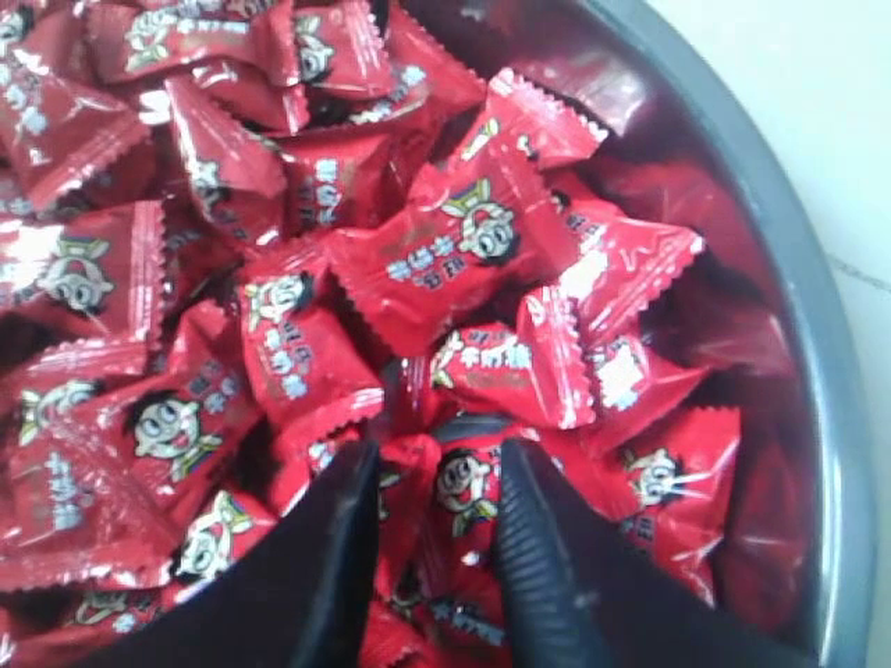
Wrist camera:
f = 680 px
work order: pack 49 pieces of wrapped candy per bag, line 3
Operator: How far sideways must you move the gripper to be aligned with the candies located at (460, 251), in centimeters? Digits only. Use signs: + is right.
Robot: +0.4
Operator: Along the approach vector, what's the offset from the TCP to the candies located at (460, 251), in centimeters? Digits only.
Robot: 1.9
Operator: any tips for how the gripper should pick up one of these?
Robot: close gently around the middle of a single piece and lift slowly so the wrapper doesn't tear and the neighbours don't come along.
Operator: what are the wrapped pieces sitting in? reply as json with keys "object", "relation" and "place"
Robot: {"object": "red wrapped candies", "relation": "in", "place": "round metal bowl"}
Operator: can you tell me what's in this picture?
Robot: a gripper with dark fingers is reaching into a round metal bowl full of red wrapped candies with a cartoon boy on the wrappers.
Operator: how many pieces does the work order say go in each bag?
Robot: the work order says 49 pieces per bag.
